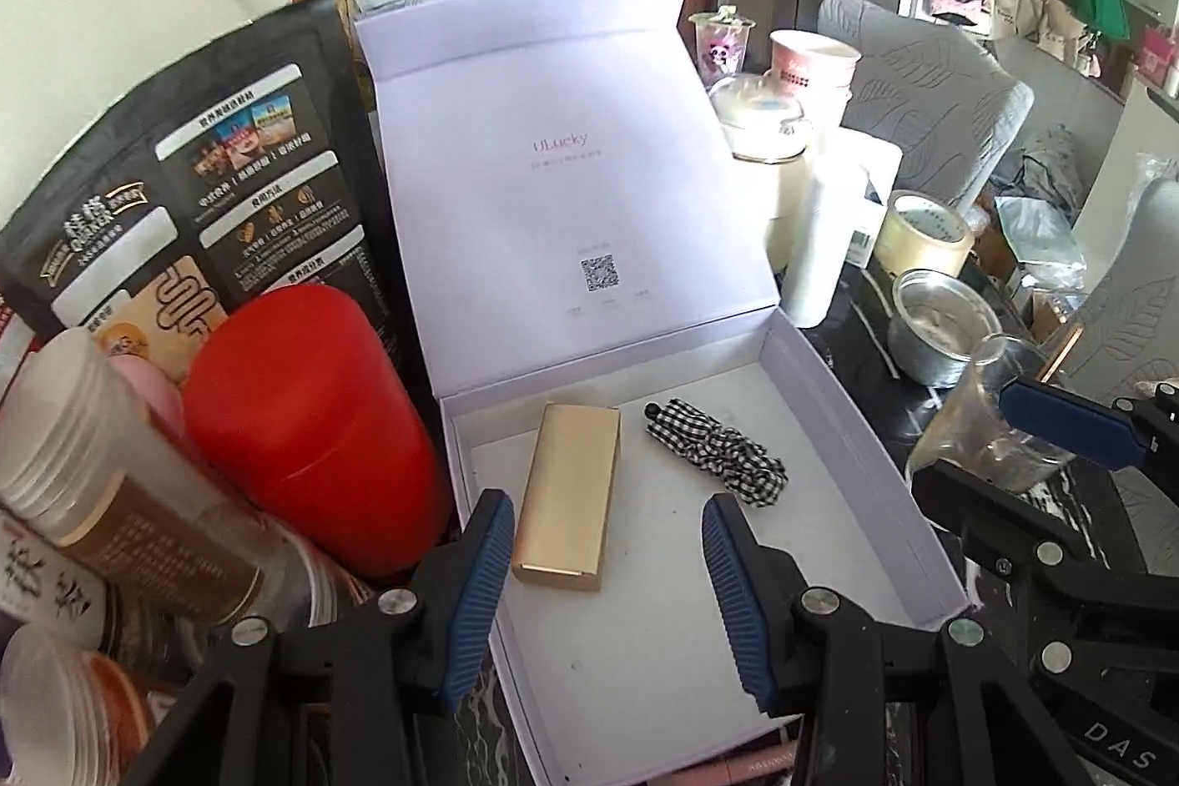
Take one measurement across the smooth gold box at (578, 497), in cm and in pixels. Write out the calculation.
True span ≈ 4.4 cm
Endpoints: (525, 490), (609, 501)
Span in the image = √((609 − 525)² + (501 − 490)²) = 85 px
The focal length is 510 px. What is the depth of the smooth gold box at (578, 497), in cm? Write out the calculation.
Distance = focal length × true span / span in the image = 510 × 4.4 / 85 = 26.4 cm
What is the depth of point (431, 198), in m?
0.286
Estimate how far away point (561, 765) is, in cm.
20.1
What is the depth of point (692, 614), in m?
0.253
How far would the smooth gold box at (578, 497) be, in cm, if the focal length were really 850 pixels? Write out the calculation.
Distance = focal length × true span / span in the image = 850 × 4.4 / 85 = 44.0 cm
